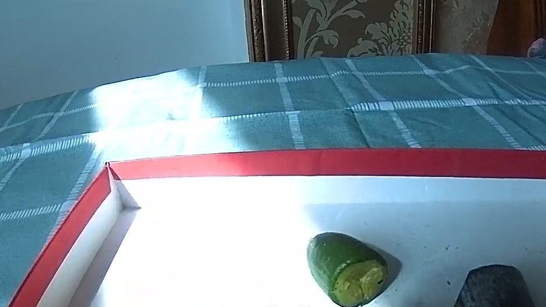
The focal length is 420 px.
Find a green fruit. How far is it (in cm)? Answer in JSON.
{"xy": [350, 271], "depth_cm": 17.8}
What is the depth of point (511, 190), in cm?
24.8
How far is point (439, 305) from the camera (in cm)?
19.2
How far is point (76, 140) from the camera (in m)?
0.349
